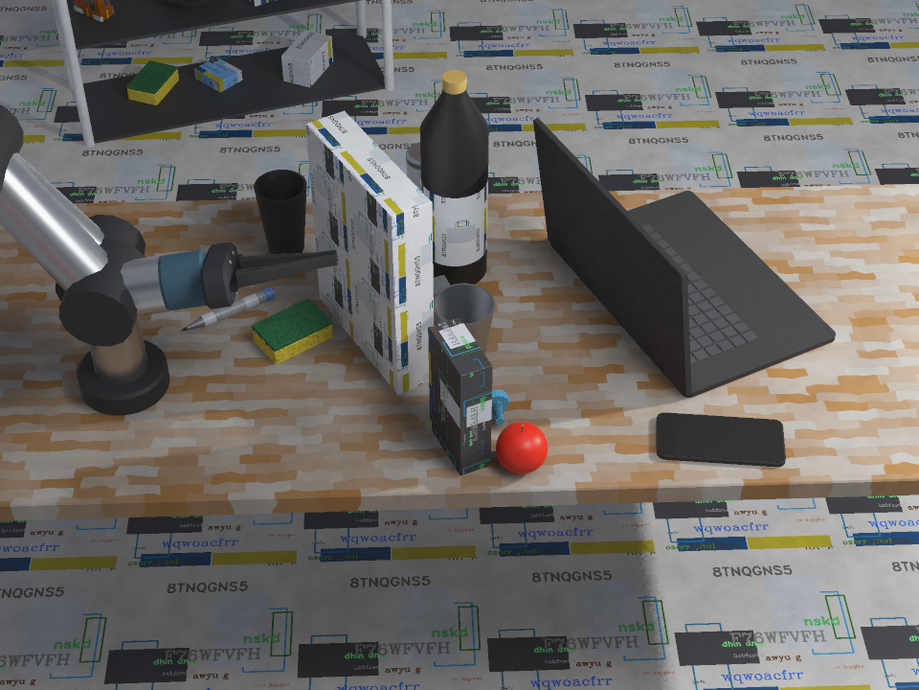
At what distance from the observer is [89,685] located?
244.9 centimetres

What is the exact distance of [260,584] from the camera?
259.3 cm

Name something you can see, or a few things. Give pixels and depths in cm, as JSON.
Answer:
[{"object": "marker", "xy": [233, 310], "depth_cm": 208.1}, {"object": "box", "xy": [459, 396], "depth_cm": 179.3}]

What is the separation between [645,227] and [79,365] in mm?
795

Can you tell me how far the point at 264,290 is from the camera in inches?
82.81

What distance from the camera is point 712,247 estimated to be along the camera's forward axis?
2.176 m

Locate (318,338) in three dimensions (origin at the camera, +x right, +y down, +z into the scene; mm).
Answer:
(-183, -8, 2043)

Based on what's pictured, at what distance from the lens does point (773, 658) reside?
248.6 cm

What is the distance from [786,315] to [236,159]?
5.504 ft

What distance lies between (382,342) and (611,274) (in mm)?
310

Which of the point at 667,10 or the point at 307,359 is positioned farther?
the point at 667,10

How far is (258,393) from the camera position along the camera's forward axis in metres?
1.987

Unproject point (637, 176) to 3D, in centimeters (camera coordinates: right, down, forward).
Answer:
(38.2, -36.2, 338.8)

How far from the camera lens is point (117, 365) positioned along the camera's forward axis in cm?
192.6

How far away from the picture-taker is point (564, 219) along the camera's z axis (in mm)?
2098

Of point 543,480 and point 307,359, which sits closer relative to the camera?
point 543,480

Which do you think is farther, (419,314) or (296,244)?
(296,244)

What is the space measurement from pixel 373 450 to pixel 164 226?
1.745 ft
